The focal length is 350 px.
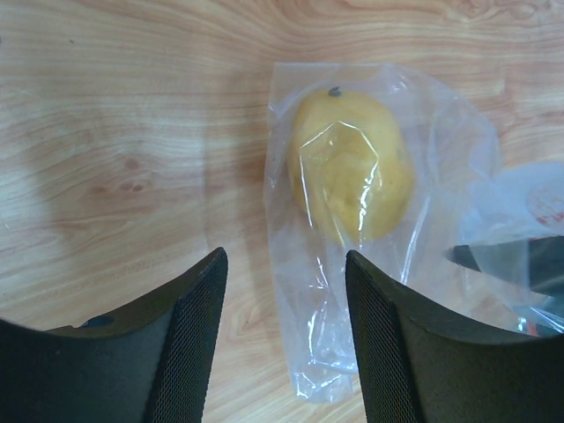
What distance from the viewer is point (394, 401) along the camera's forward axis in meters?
0.082

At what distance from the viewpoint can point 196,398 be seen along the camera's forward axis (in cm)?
10.2

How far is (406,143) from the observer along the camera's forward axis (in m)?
0.257

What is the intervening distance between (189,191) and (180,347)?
10.2 cm

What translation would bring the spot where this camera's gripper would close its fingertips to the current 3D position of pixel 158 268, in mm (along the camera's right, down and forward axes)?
(-64, 7, 23)

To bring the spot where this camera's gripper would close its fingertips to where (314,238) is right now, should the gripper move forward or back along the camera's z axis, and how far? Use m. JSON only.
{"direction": "forward", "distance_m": 0.064}

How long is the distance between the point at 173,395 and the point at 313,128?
14.6 centimetres

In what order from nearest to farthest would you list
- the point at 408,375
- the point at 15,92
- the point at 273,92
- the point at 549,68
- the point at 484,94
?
the point at 408,375 < the point at 15,92 < the point at 273,92 < the point at 484,94 < the point at 549,68

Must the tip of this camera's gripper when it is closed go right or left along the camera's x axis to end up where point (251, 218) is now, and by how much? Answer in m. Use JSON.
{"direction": "left", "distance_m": 0.020}

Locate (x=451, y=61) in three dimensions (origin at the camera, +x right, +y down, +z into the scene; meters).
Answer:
(0.133, -0.124, 0.276)

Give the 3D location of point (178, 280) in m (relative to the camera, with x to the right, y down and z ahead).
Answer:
(-0.034, 0.021, 0.107)

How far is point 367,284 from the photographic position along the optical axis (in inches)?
4.43

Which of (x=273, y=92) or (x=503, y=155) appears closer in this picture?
(x=273, y=92)

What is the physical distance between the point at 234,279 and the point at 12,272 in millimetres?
102

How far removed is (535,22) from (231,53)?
1.106ft

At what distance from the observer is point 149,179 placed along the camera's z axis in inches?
6.43

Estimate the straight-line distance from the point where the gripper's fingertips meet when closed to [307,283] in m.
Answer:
0.077

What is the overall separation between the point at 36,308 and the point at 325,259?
15.2cm

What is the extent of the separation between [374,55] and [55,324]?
0.237 metres

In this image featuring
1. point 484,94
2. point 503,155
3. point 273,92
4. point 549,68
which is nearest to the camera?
point 273,92

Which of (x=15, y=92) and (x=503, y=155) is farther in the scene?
(x=503, y=155)

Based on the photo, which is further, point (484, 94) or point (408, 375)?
point (484, 94)

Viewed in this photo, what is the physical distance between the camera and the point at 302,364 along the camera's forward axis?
0.776 ft

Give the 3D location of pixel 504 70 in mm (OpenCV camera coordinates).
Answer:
(205, -136, 321)

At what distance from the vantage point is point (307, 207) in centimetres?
20.1

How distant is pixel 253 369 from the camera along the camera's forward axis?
0.707 feet

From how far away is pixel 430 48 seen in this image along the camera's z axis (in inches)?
10.19
